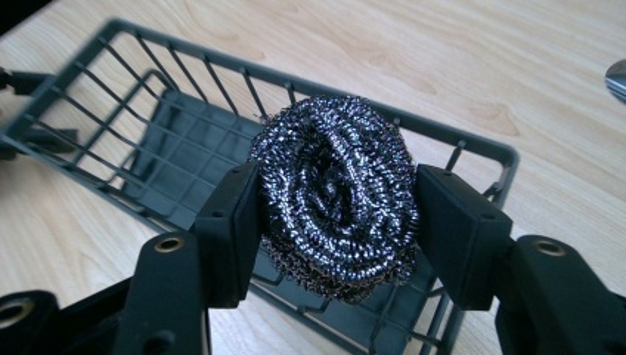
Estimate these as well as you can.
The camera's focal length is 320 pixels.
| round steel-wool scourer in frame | True |
